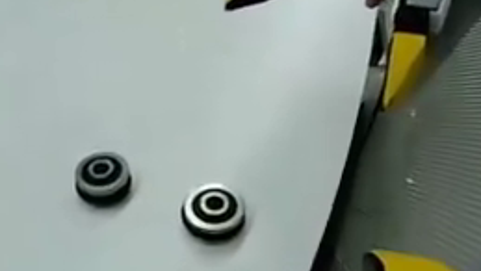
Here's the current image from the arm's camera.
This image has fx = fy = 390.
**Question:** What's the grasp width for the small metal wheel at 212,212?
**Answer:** 4.1 cm

